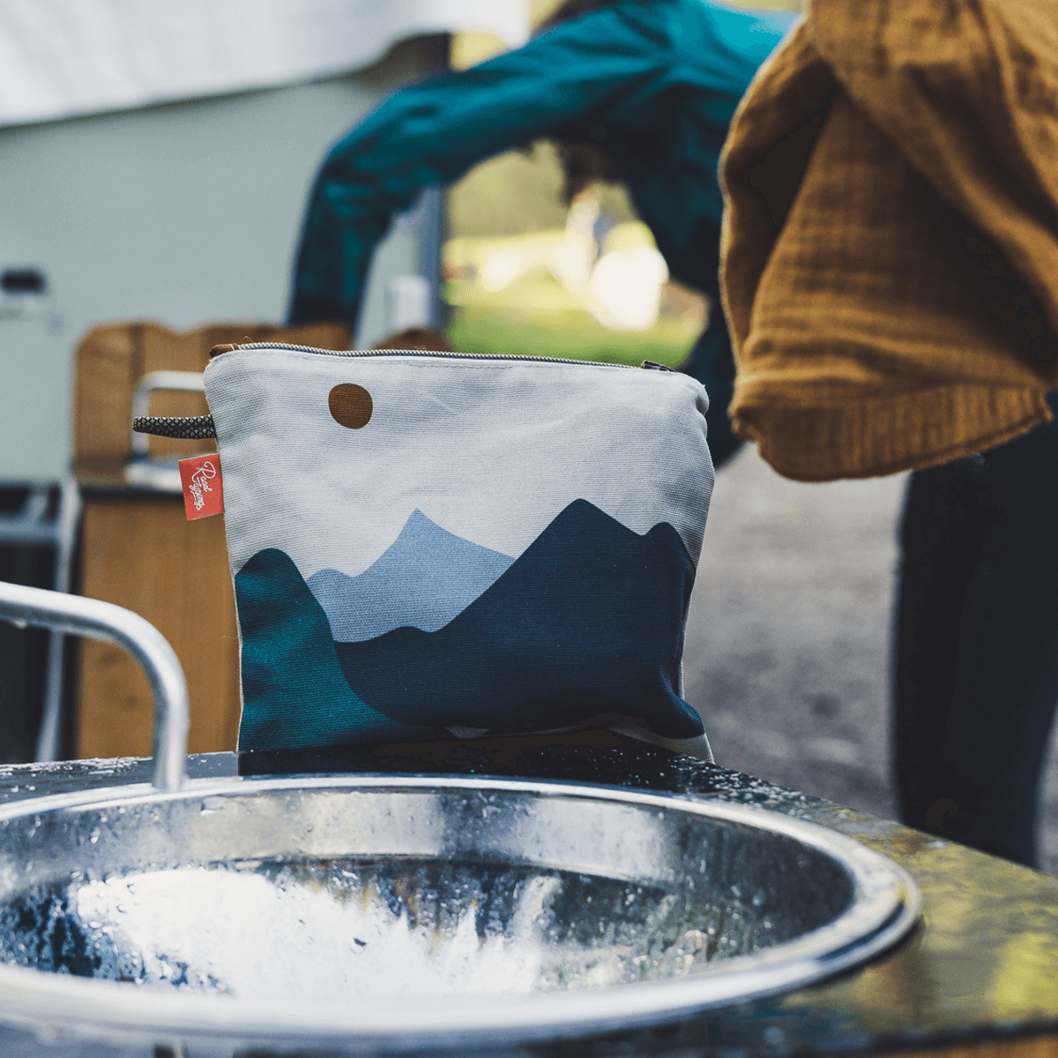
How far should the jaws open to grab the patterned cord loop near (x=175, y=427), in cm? About 0.9 centimetres.
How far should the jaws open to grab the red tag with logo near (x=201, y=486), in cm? About 1.6 centimetres.
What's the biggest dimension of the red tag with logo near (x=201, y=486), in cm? About 2.8 centimetres.
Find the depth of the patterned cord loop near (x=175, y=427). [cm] About 87.4 centimetres.
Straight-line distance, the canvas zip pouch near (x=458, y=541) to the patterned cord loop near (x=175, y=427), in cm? About 14.1 centimetres.
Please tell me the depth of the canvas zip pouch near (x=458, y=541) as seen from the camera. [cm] About 85.4 centimetres.
